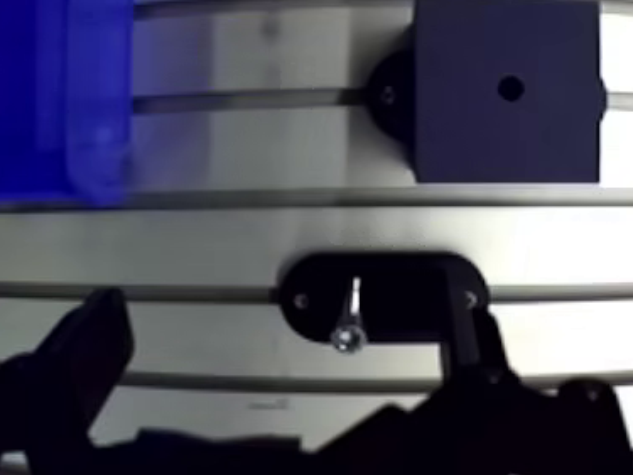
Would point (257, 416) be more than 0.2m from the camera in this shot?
Yes
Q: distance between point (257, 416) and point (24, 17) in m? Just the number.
0.259
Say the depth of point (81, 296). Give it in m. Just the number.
0.356
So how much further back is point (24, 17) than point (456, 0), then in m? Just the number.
0.091
